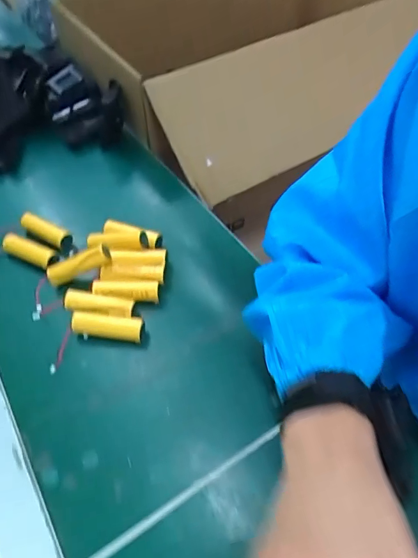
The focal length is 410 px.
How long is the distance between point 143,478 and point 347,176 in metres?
0.293

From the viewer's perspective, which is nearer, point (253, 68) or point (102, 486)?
point (102, 486)

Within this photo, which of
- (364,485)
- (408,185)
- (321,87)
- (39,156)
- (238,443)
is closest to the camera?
(364,485)

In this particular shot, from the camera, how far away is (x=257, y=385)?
0.386 m

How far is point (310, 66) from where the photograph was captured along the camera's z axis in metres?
0.685

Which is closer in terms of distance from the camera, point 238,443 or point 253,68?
point 238,443

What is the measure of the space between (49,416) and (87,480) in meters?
0.071

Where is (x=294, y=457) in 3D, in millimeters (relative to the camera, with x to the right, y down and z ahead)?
(50, 104, 242)

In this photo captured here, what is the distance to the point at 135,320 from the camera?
41.7cm

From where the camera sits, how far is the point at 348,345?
281mm

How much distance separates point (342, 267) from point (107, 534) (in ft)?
0.908

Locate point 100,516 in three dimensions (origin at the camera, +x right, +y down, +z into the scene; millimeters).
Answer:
(-87, 190, 331)

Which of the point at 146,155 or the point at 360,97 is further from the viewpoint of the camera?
the point at 360,97

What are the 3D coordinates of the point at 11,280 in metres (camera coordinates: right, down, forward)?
(-0.225, 0.002, 0.471)

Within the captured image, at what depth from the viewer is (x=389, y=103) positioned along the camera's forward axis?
0.269 m

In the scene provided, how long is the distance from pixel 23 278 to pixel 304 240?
0.324m

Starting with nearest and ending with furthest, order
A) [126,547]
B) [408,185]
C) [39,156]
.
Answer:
1. [408,185]
2. [126,547]
3. [39,156]

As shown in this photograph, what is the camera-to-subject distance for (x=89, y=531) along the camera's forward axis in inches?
12.73

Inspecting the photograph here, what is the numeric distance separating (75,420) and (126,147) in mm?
433

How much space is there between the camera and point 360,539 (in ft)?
0.666

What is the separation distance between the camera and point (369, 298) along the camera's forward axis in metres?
0.303

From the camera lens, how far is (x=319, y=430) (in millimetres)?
245

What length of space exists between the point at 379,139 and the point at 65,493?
0.362 meters
